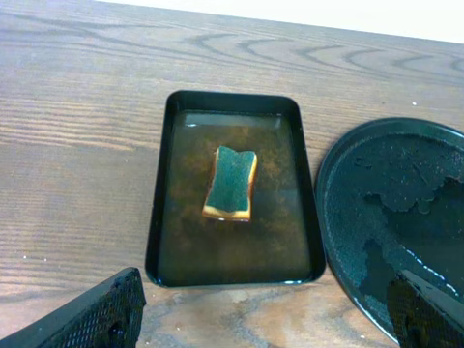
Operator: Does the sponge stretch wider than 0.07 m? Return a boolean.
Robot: false
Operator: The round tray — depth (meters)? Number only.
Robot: 0.421
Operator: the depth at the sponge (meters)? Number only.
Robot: 0.384
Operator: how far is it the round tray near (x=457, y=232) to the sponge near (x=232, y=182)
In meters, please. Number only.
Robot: 0.310
